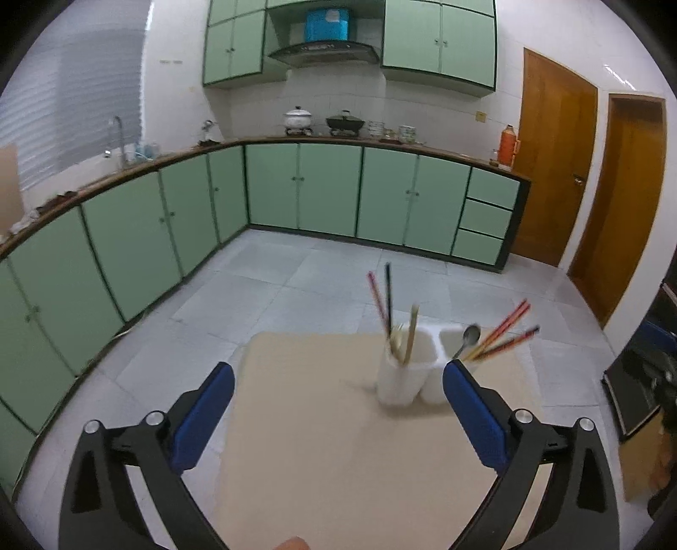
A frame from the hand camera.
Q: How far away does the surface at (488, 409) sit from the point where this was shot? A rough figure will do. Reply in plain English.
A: 8 cm or so.
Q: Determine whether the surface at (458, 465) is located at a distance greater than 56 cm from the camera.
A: no
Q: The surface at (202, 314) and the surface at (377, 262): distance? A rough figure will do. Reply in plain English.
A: About 117 cm apart.
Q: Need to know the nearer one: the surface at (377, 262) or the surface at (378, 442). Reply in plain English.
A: The surface at (378, 442) sits closer.
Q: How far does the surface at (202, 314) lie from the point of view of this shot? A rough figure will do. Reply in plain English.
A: Maybe 126 cm.
